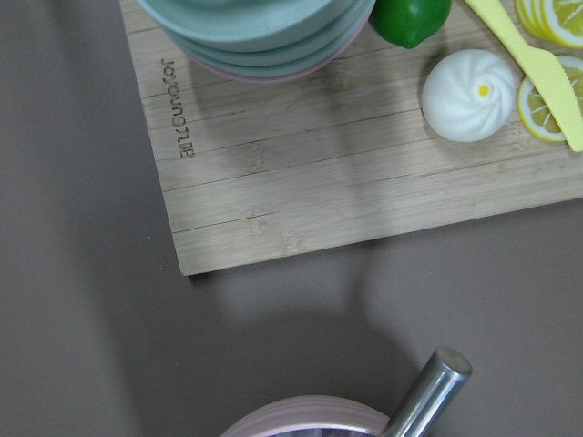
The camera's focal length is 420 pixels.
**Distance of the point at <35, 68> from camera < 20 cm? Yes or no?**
no

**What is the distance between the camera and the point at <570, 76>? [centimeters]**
I'd estimate 29 cm.

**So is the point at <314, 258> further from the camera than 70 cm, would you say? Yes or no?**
no

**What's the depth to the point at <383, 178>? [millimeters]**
Somewhere near 304 mm.

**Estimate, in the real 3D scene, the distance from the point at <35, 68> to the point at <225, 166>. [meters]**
Estimated: 0.16 m.

